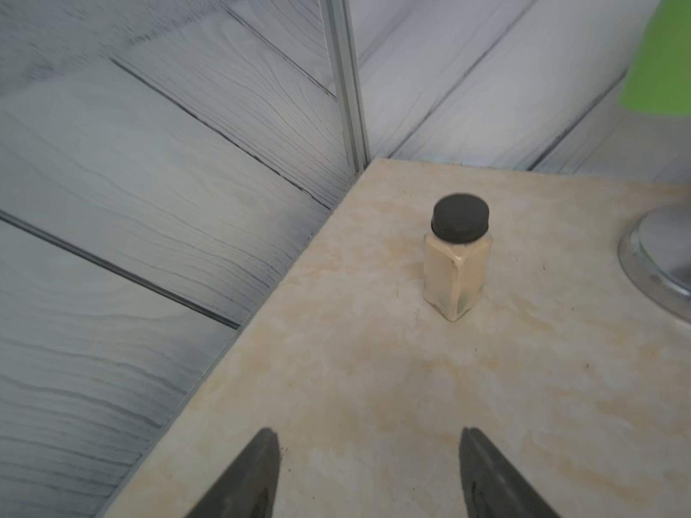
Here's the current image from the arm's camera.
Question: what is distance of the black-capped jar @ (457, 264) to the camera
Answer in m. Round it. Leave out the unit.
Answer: 0.21

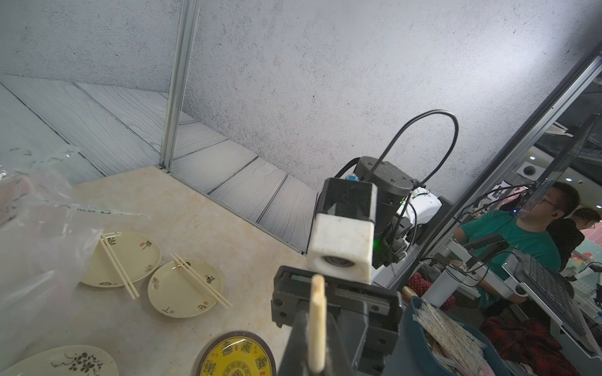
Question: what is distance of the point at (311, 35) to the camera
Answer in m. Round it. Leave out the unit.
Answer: 0.60

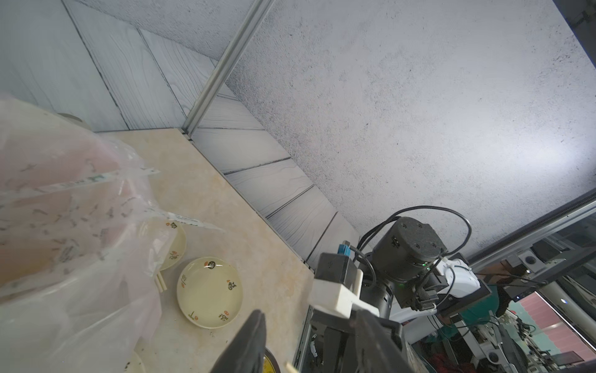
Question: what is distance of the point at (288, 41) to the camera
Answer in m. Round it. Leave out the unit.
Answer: 0.62

